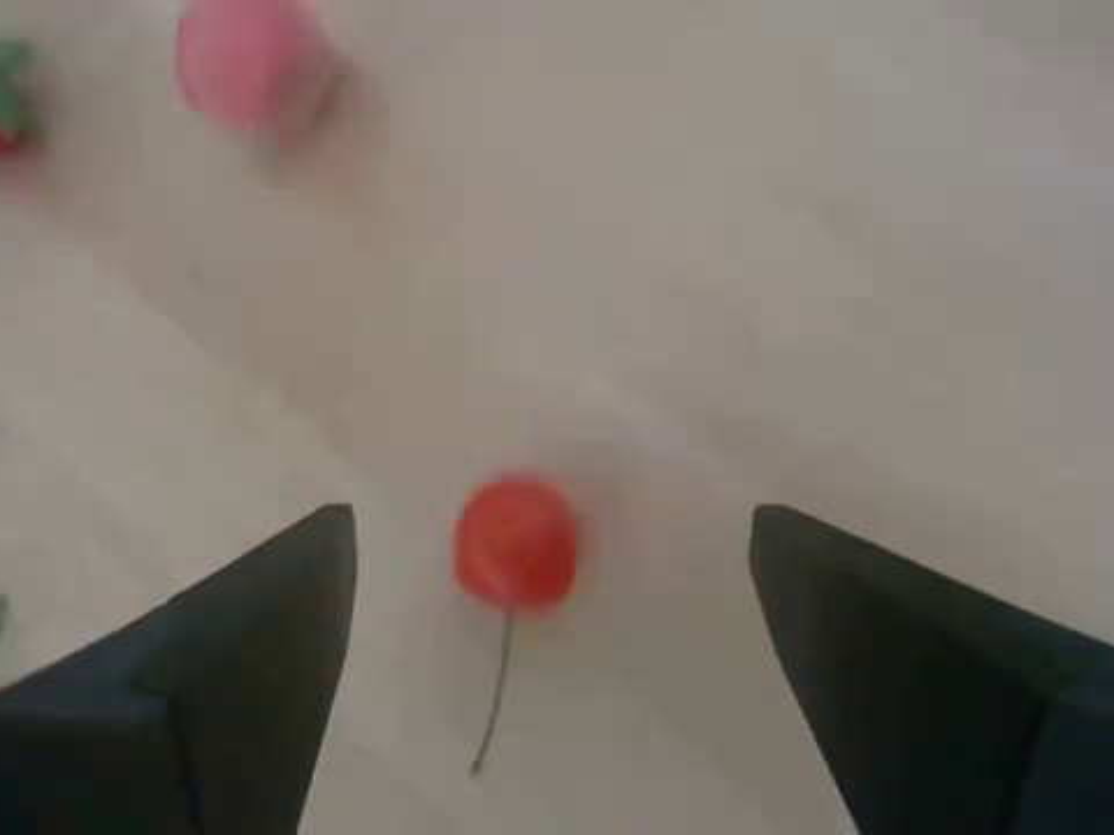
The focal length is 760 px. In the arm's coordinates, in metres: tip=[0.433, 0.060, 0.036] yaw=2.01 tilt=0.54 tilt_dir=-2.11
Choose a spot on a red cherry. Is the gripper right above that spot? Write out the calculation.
Red cherry: pixel (518, 541)
Spot straight below the gripper: (627, 530)
Offset right in the image: about -0.017 m
Offset up in the image: about -0.001 m
Image right, in the arm's axes = (cos(yaw), sin(yaw)) = (cos(2.01), sin(2.01)) = (-0.425, 0.905)
Image up, in the arm's axes = (-sin(yaw), cos(yaw)) = (-0.905, -0.425)
Move = offset right * image right + offset up * image up = -0.017 * (-0.425, 0.905) + (-0.001) * (-0.905, -0.425) = (0.008, -0.015) m
New position = tip + move = (0.433, 0.060) + (0.008, -0.015) = (0.441, 0.045) m
Length of the move = sqrt(0.008^2 + (-0.015)^2) = 0.017 m
Lined up (within 0.02 m)? 0.017 < 0.02, so yes
